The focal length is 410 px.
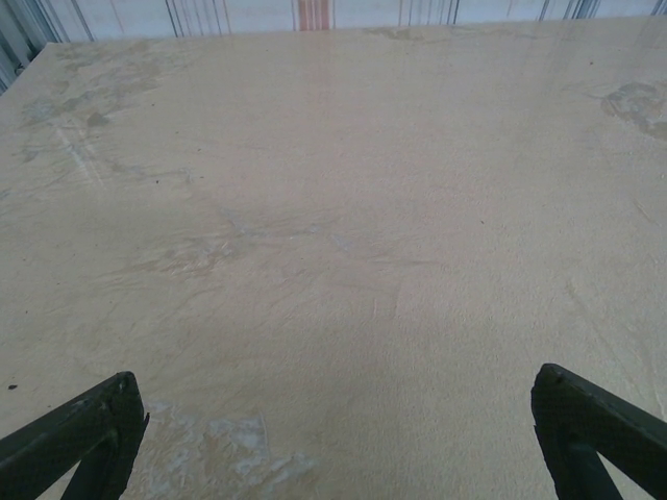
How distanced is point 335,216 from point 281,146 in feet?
0.24

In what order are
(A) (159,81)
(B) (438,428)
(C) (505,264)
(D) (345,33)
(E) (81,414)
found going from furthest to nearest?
(D) (345,33), (A) (159,81), (C) (505,264), (B) (438,428), (E) (81,414)

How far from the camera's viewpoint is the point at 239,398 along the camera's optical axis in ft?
0.53

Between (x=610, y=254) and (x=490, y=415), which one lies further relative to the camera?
(x=610, y=254)

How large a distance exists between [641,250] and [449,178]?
10.2 cm

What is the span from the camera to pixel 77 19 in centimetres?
39.9

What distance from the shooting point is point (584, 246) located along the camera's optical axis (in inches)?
8.02

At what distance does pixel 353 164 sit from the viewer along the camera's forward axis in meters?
0.25

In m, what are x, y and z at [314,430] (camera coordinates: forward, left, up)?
(0.152, 0.006, -0.069)

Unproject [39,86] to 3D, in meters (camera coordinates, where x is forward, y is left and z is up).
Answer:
(0.326, 0.236, 0.130)

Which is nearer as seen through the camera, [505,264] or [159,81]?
[505,264]

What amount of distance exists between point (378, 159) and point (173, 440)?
0.18 meters

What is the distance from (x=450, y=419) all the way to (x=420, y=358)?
2.6 cm

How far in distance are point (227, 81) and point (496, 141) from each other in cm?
20.7

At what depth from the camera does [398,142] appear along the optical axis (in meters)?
0.26

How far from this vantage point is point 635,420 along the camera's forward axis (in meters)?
0.07

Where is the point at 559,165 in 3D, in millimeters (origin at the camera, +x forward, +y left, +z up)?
(244, -139, 50)

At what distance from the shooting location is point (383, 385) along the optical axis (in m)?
0.16

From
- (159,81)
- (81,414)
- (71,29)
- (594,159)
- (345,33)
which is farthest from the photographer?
(71,29)

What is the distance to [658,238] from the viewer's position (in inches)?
8.09

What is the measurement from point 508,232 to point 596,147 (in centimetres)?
10.2

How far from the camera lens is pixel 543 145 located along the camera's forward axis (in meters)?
0.26

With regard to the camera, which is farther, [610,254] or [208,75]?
[208,75]
